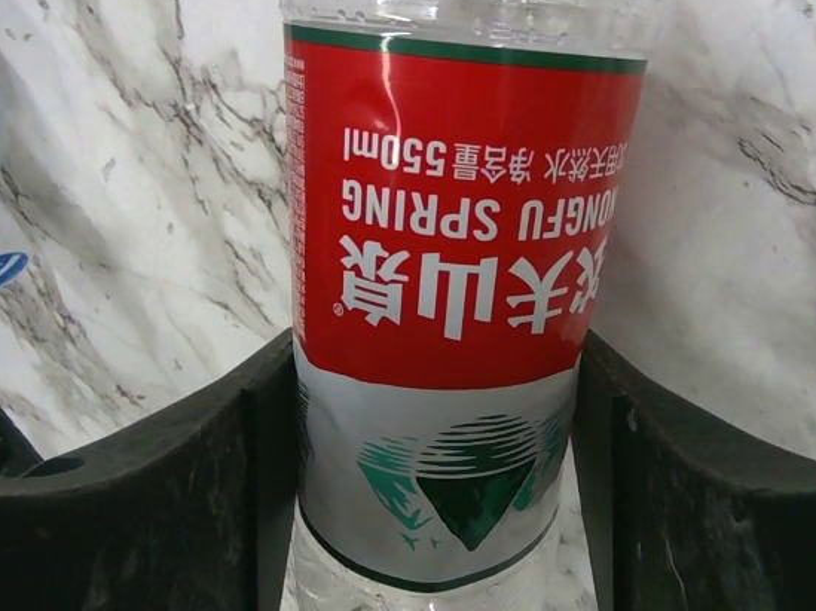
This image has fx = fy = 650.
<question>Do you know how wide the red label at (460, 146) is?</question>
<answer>My estimate is 5.2 centimetres.</answer>
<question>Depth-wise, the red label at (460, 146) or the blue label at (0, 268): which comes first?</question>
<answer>Looks like the red label.</answer>
